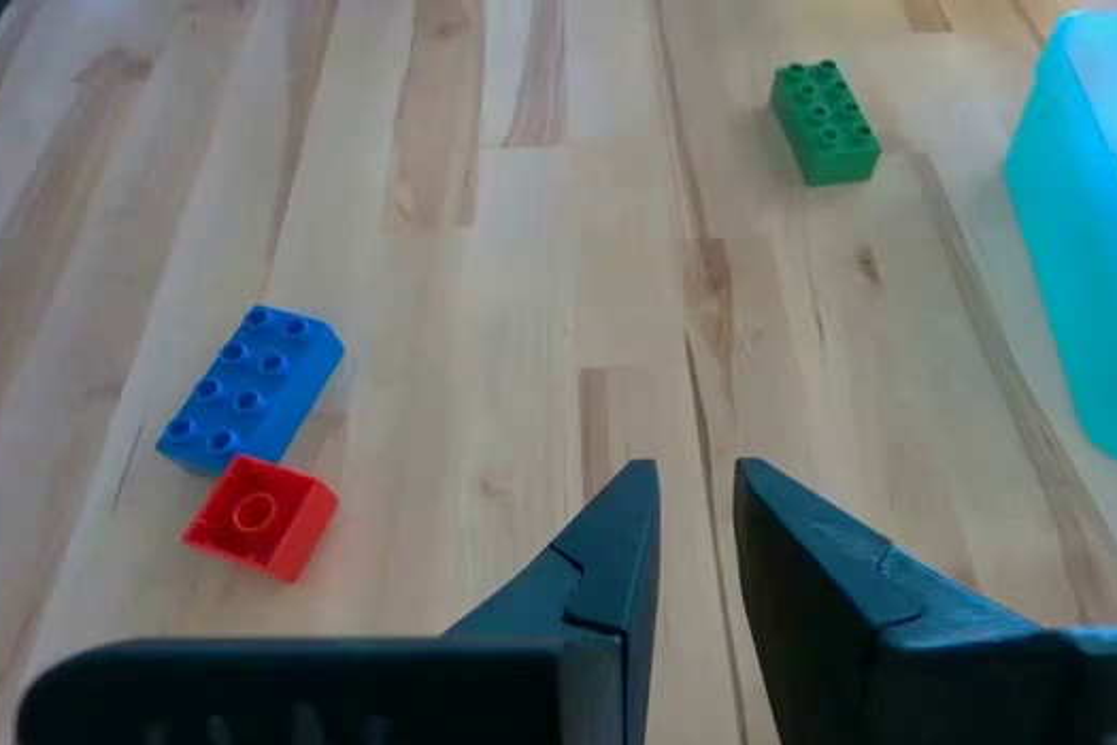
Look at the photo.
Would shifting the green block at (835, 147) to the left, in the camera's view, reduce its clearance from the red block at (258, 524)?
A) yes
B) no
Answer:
A
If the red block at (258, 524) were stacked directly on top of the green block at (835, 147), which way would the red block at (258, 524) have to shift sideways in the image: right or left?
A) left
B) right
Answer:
B
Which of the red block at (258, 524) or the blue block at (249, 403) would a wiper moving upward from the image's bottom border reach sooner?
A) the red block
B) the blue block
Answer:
A
